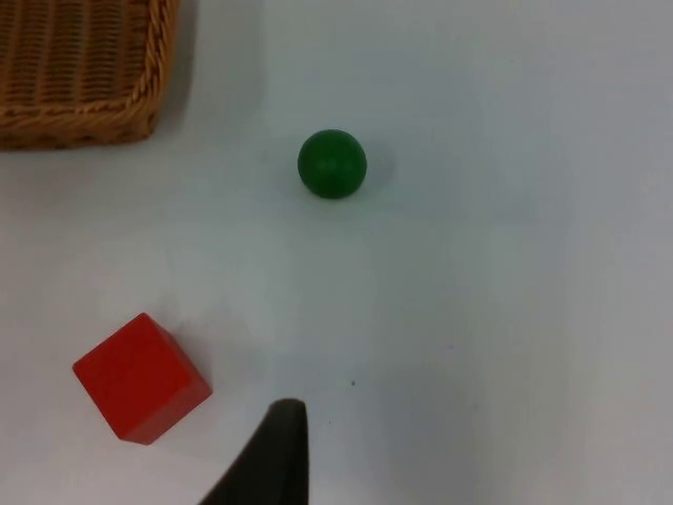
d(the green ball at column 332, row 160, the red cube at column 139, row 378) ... 16.9 cm
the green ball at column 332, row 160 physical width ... 4.3 cm
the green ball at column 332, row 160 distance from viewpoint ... 39.2 cm
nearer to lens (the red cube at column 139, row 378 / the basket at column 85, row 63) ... the red cube
